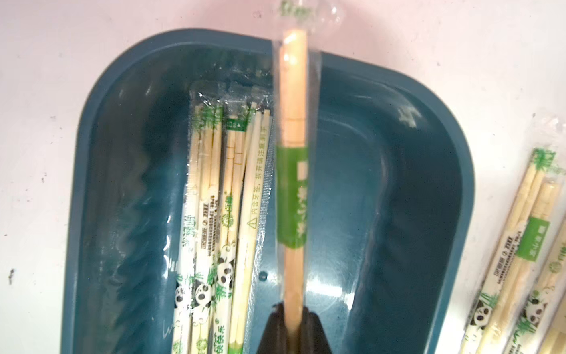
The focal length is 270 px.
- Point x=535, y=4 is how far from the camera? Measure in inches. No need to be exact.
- 6 in
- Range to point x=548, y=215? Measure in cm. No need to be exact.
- 17 cm
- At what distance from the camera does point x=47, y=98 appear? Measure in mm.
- 168 mm
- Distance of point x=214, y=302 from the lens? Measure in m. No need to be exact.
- 0.17 m
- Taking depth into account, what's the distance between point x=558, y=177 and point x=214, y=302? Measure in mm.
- 231 mm
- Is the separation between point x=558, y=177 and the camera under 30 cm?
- yes
